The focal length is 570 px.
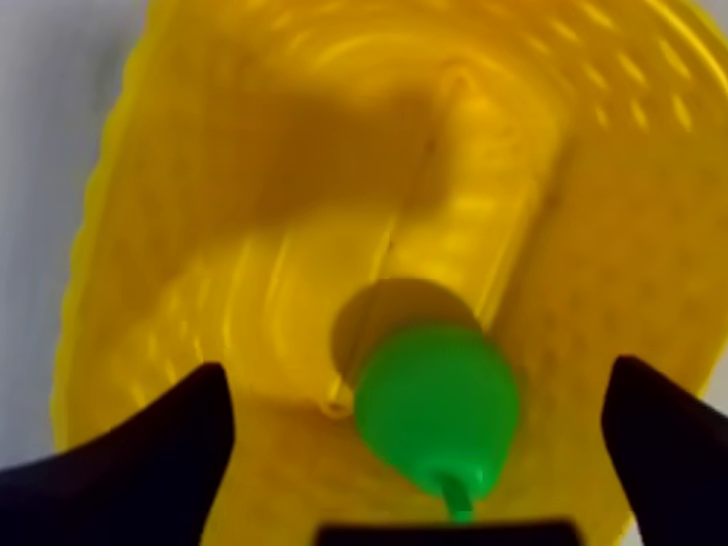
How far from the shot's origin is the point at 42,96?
0.23 metres

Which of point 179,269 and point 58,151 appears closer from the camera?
point 179,269

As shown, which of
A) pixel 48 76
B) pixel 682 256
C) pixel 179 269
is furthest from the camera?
pixel 48 76

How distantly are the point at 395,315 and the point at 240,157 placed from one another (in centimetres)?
9.6

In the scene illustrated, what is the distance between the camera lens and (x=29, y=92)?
0.23m

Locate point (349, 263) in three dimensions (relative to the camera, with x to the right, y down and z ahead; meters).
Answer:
(-0.006, -0.004, 0.244)

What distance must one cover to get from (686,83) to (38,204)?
0.28 m

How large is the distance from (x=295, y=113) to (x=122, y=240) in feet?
0.31

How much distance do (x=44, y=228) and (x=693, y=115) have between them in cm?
27.8

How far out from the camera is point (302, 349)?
0.828 feet

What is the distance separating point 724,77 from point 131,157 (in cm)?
17.1

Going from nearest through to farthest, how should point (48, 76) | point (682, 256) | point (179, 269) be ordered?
1. point (682, 256)
2. point (179, 269)
3. point (48, 76)

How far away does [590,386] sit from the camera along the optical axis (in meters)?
0.19

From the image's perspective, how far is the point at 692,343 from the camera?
0.15 metres

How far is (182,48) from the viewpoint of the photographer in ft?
0.49

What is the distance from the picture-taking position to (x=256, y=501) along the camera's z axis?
21.0 centimetres

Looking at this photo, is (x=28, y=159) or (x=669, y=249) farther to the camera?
(x=28, y=159)

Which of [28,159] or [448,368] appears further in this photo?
[28,159]

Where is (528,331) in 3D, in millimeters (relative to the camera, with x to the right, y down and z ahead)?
(70, 25, 233)

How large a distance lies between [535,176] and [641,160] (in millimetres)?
56

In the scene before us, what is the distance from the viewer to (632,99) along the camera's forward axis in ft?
0.57

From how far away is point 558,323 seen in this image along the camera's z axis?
0.22 metres

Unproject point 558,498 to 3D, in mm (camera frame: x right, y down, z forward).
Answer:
(70, 84, 186)
